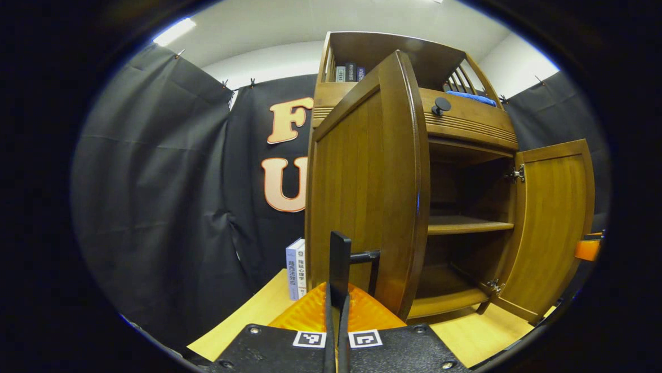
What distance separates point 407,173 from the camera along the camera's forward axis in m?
0.123

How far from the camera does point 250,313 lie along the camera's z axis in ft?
1.334

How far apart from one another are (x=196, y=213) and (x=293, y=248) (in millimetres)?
604

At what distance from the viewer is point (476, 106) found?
31.8 centimetres

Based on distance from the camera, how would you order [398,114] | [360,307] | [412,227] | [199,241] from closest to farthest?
1. [360,307]
2. [412,227]
3. [398,114]
4. [199,241]

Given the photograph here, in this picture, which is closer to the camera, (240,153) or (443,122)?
(443,122)

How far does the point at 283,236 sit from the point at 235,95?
3.898 feet

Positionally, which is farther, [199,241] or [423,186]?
[199,241]

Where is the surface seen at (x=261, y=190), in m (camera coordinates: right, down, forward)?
(-0.402, 0.023, 0.991)

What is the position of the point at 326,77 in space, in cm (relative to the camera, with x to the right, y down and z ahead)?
(-1.9, -40.5, 49.2)

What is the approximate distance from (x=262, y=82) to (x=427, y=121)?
1.208 meters

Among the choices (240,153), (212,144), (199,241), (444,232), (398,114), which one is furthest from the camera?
(240,153)

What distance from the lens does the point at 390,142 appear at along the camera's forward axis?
14.4 centimetres

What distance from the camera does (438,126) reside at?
333mm

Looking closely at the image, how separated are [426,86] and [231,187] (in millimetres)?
1260

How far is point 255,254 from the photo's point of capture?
3.269 feet

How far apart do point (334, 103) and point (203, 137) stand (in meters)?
0.855

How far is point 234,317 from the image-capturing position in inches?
14.00

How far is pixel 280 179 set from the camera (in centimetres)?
95.8

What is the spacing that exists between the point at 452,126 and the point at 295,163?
775 millimetres

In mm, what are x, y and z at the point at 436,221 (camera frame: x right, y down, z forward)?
(317, 116, 464)

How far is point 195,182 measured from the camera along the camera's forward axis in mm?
752
